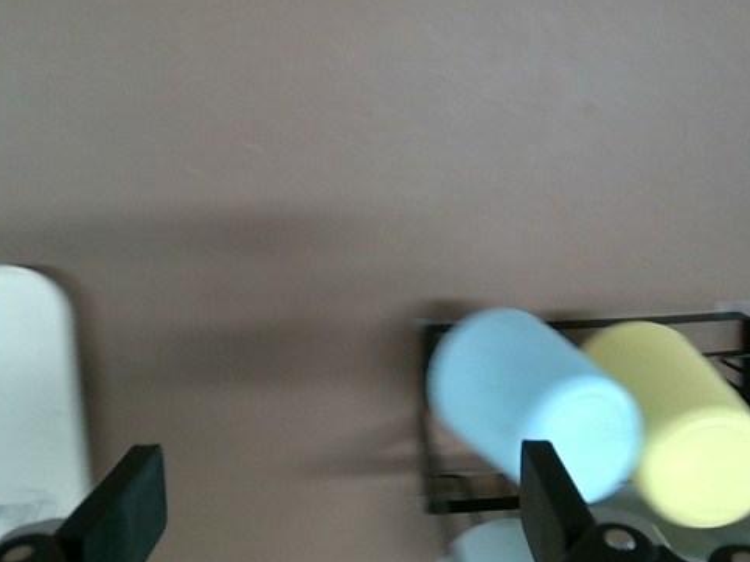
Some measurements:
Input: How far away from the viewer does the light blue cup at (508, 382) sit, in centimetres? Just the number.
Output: 27.7
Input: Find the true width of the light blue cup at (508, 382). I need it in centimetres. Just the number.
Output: 6.7
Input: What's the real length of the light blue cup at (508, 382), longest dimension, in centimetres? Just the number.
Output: 11.8
